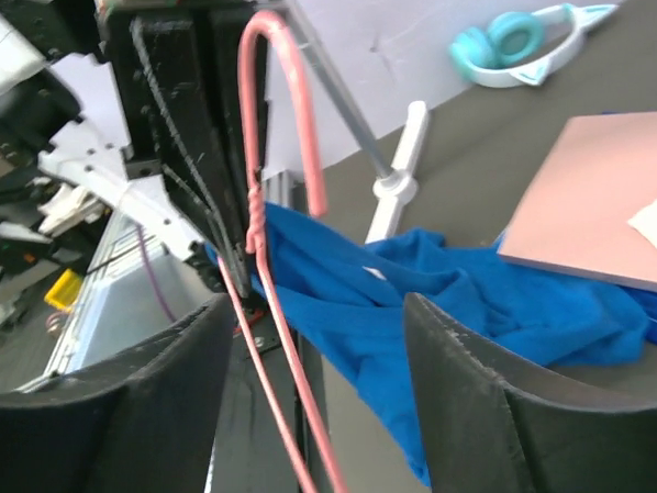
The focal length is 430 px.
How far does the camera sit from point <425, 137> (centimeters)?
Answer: From where the picture was taken, point <425, 137> is about 68.1 cm away.
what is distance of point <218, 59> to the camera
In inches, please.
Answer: Point <218, 59> lies at roughly 6.8 in from the camera.
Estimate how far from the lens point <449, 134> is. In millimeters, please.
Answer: The distance from the camera to point <449, 134> is 653 mm.
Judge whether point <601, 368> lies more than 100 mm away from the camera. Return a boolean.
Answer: True
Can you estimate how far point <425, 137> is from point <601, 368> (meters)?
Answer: A straight line from point <601, 368> to point <425, 137> would be 0.431 m long.
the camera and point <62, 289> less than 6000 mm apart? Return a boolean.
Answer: True
